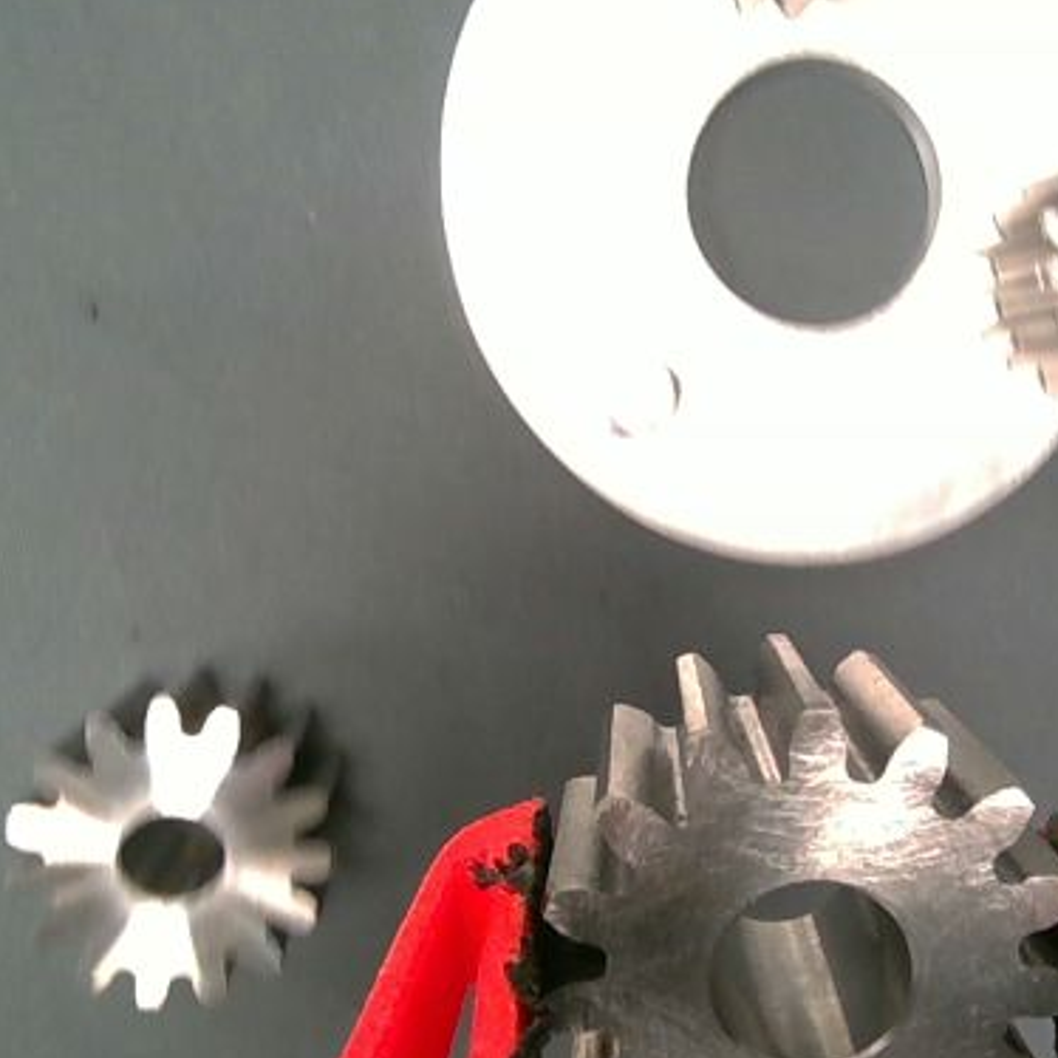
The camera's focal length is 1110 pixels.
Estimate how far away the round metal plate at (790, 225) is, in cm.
20.9
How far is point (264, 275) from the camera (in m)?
0.197
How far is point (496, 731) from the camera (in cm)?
21.9
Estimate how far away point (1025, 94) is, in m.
0.214
